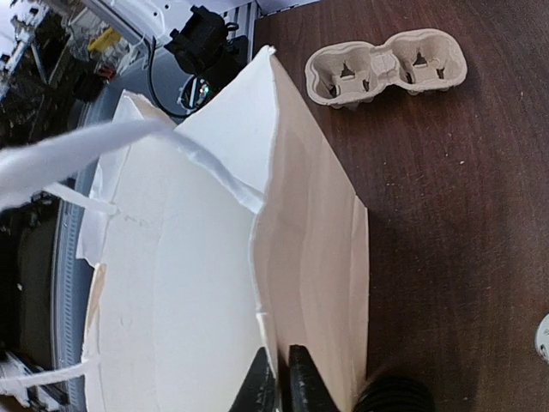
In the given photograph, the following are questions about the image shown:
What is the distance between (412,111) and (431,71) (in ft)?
0.243

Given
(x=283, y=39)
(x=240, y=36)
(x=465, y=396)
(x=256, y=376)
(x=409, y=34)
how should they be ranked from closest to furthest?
(x=256, y=376)
(x=465, y=396)
(x=409, y=34)
(x=283, y=39)
(x=240, y=36)

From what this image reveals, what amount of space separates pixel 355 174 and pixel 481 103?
0.205 metres

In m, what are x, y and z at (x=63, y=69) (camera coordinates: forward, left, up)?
(2.847, 2.862, 1.793)

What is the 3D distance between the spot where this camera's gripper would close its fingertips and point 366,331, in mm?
247

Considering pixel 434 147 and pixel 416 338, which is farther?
pixel 434 147

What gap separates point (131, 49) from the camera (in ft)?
2.071

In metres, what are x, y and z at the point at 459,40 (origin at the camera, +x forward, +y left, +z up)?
(0.335, -0.274, 0.248)

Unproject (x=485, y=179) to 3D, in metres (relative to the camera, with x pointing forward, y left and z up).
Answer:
(0.287, -0.247, 0.029)

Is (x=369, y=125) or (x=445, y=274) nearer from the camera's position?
(x=445, y=274)

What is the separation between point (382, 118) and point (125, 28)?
597mm

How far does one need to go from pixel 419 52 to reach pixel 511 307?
0.348m

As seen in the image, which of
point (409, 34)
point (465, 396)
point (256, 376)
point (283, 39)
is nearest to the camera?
point (256, 376)

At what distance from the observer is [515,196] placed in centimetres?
26.7

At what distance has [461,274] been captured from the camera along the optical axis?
0.276 meters

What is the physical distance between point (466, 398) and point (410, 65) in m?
0.438

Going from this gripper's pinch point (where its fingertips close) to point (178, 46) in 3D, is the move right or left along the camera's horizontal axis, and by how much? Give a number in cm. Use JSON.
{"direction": "left", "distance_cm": 14.0}

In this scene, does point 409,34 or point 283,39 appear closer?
point 409,34

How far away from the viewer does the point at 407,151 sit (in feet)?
1.097

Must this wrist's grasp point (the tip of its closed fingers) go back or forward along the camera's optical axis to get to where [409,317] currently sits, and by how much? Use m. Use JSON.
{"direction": "forward", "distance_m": 0.195}

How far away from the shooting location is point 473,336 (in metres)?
0.252

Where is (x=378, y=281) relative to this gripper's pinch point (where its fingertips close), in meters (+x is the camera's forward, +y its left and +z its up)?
(0.219, -0.112, -0.034)

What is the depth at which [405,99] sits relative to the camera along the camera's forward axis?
1.147ft

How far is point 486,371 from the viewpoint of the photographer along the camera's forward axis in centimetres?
23.3

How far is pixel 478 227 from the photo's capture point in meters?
0.279

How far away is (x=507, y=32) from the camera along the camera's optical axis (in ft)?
1.000

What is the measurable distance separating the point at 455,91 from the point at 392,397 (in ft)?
1.228
